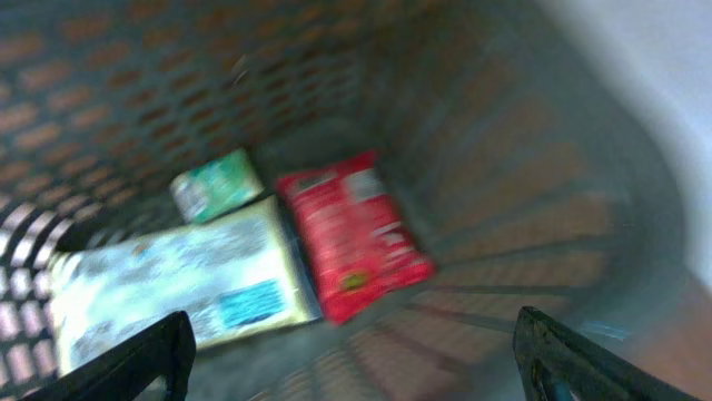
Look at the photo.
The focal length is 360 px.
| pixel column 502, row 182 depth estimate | 27 cm |
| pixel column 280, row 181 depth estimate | 39 cm |
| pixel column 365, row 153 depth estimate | 41 cm |
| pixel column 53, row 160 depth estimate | 28 cm |
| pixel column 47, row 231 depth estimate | 33 cm |
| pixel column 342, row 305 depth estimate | 36 cm |
